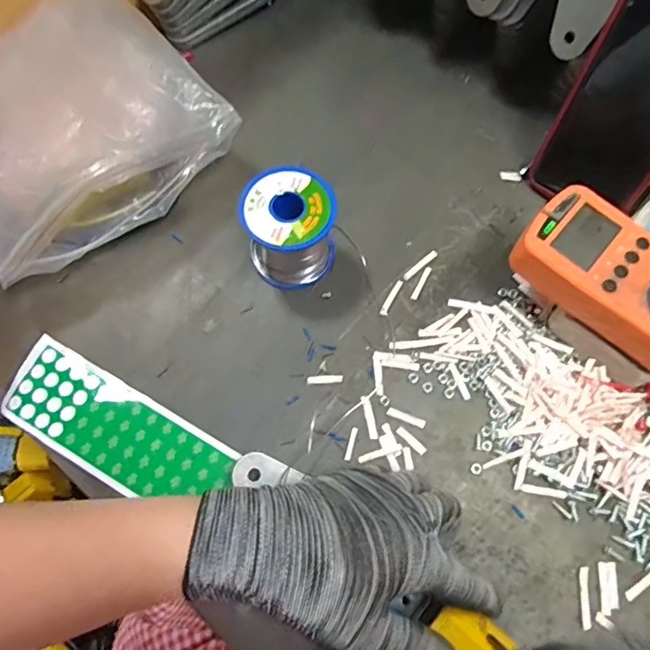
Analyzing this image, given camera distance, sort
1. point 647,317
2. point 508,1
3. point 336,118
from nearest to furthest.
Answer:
1. point 647,317
2. point 508,1
3. point 336,118

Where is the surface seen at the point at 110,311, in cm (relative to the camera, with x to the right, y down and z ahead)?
(-16.5, -1.0, 38.8)

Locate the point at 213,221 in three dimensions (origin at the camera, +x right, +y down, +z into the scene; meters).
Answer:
(-0.092, -0.085, 0.420)

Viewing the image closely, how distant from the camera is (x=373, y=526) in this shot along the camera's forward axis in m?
0.25

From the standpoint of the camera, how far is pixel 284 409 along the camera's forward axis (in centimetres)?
36.0

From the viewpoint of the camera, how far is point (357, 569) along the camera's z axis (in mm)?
229

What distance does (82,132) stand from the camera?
1.175 feet

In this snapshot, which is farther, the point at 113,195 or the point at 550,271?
the point at 113,195

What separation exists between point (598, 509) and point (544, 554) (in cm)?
4.7

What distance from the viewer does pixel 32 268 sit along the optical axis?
13.88 inches

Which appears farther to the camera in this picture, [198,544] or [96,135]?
[96,135]

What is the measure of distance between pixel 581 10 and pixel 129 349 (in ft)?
1.34

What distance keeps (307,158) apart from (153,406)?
240 mm

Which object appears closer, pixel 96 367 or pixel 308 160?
pixel 96 367

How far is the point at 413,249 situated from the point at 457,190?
0.07m

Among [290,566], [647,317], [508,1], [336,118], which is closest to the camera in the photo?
[290,566]

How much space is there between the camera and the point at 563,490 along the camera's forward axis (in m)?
0.33

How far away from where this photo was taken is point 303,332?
381mm

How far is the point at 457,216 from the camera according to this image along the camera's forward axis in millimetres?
419

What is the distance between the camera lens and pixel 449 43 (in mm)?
485

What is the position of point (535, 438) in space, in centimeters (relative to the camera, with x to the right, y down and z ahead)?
(14.3, 7.7, 33.9)

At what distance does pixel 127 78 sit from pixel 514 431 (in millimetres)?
368

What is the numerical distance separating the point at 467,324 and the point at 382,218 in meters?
0.11
